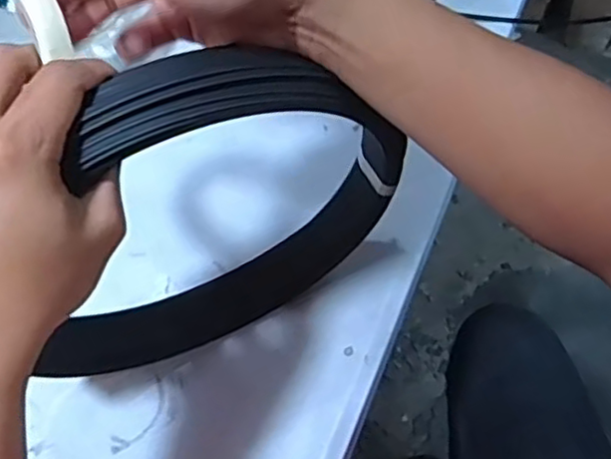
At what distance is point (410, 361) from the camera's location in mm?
1245

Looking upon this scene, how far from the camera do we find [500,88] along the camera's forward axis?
0.326 meters

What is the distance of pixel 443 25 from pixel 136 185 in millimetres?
365

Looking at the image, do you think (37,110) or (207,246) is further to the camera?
(207,246)

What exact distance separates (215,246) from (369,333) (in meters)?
0.154

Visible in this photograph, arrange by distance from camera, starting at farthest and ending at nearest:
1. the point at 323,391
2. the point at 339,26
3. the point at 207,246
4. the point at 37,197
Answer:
1. the point at 207,246
2. the point at 323,391
3. the point at 339,26
4. the point at 37,197

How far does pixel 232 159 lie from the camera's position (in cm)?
61.8

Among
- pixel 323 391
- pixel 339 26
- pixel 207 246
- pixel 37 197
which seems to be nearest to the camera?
pixel 37 197

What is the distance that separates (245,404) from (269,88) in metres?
0.268

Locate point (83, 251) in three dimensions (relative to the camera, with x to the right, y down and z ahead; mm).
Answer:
(-94, 9, 300)

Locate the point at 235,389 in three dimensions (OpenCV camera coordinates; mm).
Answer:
(-51, 121, 520)

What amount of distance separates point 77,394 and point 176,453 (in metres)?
0.091

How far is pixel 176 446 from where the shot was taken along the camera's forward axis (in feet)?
1.657

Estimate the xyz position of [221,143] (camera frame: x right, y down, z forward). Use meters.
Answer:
(-0.075, -0.080, 0.624)

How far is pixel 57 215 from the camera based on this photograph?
0.946ft

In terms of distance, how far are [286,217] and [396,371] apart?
0.744 metres

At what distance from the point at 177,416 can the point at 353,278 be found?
172mm

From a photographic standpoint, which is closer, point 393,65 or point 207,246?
point 393,65

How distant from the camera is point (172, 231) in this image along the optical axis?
1.945 ft

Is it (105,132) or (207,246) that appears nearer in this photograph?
(105,132)

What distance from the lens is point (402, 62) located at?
12.99 inches

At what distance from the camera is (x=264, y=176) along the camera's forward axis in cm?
60.3

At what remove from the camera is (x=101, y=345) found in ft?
1.630
